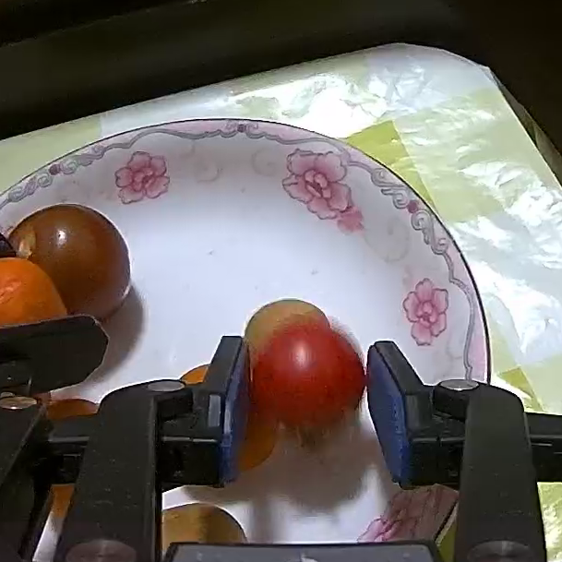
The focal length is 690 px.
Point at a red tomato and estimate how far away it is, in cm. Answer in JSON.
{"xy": [310, 371], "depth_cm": 13.6}
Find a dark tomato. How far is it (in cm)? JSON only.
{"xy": [74, 242], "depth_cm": 18.8}
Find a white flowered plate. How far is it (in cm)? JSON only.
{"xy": [233, 217], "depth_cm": 23.1}
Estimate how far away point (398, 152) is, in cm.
25.0
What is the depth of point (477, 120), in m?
0.255
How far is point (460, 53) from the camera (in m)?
0.299
